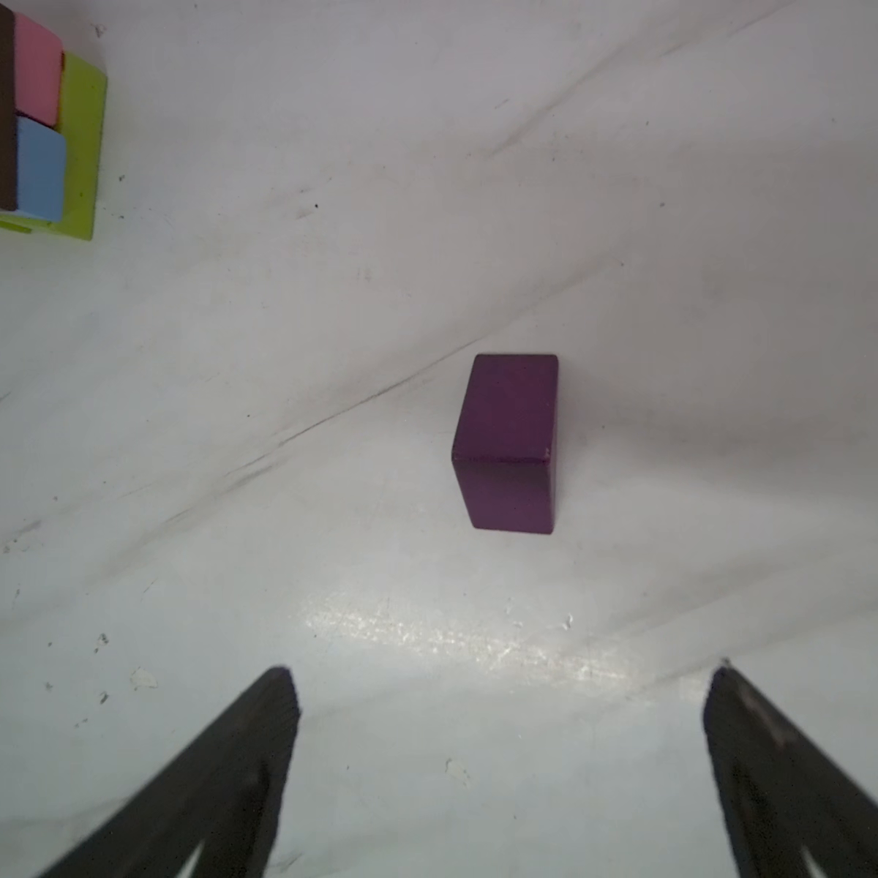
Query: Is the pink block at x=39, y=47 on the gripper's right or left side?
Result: left
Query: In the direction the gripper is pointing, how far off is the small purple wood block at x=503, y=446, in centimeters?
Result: 6.3 cm
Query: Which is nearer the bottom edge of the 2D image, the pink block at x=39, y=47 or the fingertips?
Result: the fingertips
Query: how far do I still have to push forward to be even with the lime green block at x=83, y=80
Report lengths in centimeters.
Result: 15.7 cm
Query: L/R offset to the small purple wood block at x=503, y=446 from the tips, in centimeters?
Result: right by 0.3 cm
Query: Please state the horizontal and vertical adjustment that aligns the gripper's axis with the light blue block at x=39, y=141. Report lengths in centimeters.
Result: left by 15.7 cm, up by 9.0 cm
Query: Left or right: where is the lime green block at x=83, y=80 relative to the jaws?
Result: left
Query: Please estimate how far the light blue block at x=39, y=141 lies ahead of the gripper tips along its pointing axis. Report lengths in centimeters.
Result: 13.3 cm
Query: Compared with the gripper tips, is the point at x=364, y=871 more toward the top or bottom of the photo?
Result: bottom
